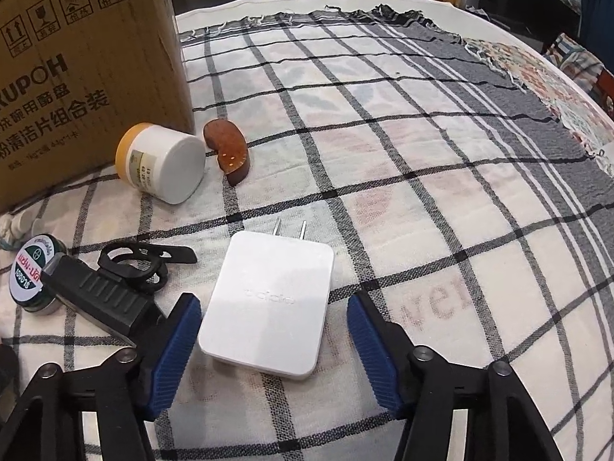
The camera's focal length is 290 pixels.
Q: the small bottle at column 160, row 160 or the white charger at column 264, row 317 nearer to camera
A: the white charger
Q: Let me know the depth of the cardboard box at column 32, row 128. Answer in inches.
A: 5.3 in
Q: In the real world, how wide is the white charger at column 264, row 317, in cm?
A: 4.3 cm
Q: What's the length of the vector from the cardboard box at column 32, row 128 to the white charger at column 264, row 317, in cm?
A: 18.6 cm
